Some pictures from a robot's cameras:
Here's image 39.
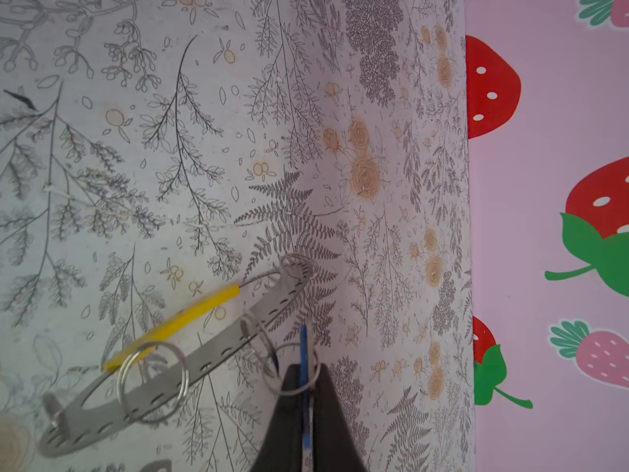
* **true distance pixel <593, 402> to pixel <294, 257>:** 18 inches
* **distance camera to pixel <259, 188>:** 8 inches
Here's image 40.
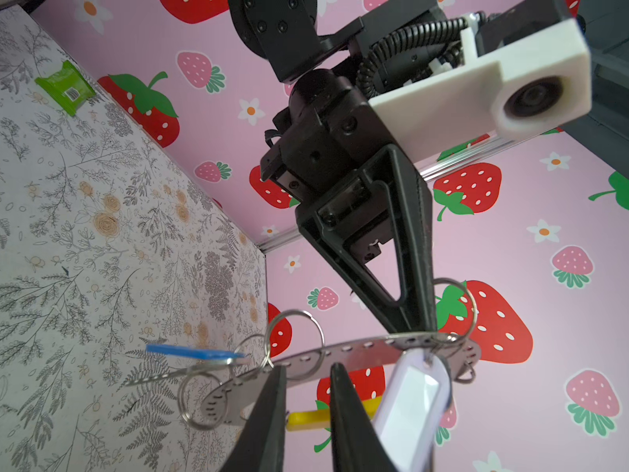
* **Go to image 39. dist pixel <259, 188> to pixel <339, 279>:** 5 inches
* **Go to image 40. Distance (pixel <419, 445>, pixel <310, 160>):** 5 inches
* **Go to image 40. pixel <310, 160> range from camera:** 5 inches
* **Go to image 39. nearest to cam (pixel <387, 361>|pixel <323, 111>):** pixel <323, 111>
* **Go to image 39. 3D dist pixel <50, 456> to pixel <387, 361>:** 11 inches
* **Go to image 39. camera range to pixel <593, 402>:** 15 inches
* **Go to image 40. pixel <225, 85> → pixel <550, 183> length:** 33 inches
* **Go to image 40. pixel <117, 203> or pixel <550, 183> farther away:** pixel <550, 183>
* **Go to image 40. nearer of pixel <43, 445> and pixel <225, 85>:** pixel <43, 445>
